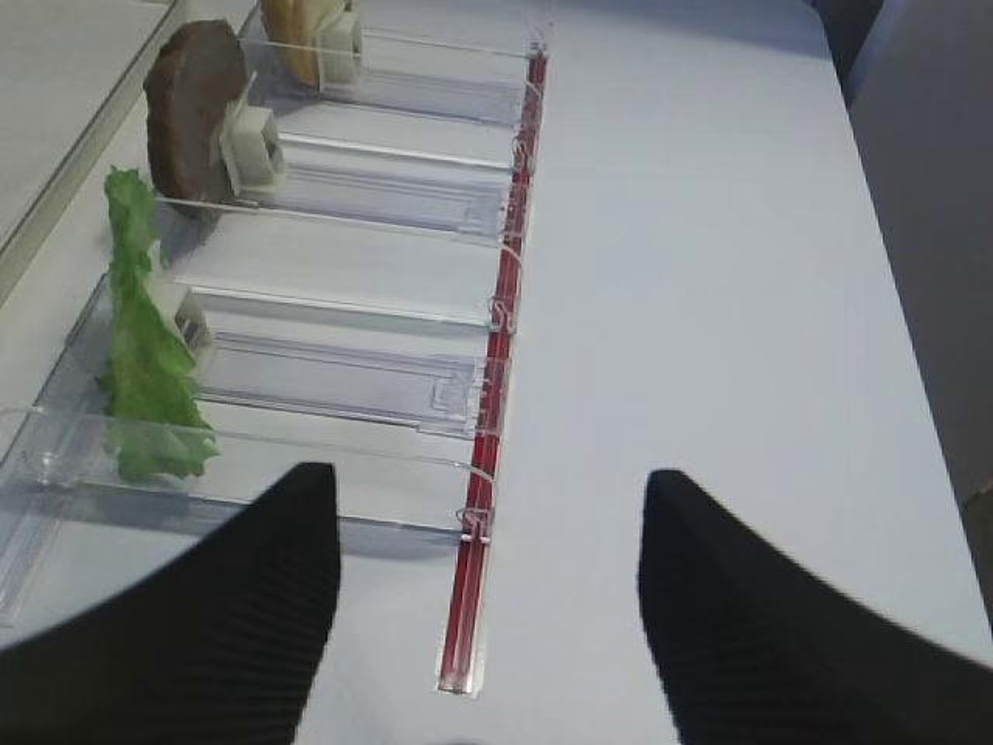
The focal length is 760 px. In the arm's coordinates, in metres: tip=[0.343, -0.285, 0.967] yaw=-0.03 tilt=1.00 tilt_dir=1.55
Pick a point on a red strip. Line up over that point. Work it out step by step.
Red strip: pixel (470, 570)
Going straight down, the gripper lands at: (500, 710)
Gap right in the image: about -0.011 m
Gap up in the image: about 0.048 m
Image right, in the arm's axes = (cos(yaw), sin(yaw)) = (cos(-0.03), sin(-0.03)) = (1.000, -0.030)
Image up, in the arm's axes = (-sin(yaw), cos(yaw)) = (0.030, 1.000)
Move = gap right * image right + gap up * image up = -0.011 * (1.000, -0.030) + 0.048 * (0.030, 1.000) = (-0.010, 0.048) m
Goal = tip + move = (0.343, -0.285) + (-0.010, 0.048) = (0.333, -0.237) m
Distance to move = sqrt((-0.010)^2 + 0.048^2) = 0.049 m
Lined up before the move (within 0.02 m)? 0.049 >= 0.02, so no
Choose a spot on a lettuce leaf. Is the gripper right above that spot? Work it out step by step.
Lettuce leaf: pixel (149, 379)
Going straight down, the gripper lands at: (500, 710)
Gap right in the image: about -0.120 m
Gap up in the image: about 0.091 m
Image right, in the arm's axes = (cos(yaw), sin(yaw)) = (cos(-0.03), sin(-0.03)) = (1.000, -0.030)
Image up, in the arm's axes = (-sin(yaw), cos(yaw)) = (0.030, 1.000)
Move = gap right * image right + gap up * image up = -0.120 * (1.000, -0.030) + 0.091 * (0.030, 1.000) = (-0.117, 0.095) m
Goal = tip + move = (0.343, -0.285) + (-0.117, 0.095) = (0.226, -0.190) m
Distance to move = sqrt((-0.117)^2 + 0.095^2) = 0.151 m
Lined up (within 0.02 m)? 0.151 >= 0.02, so no
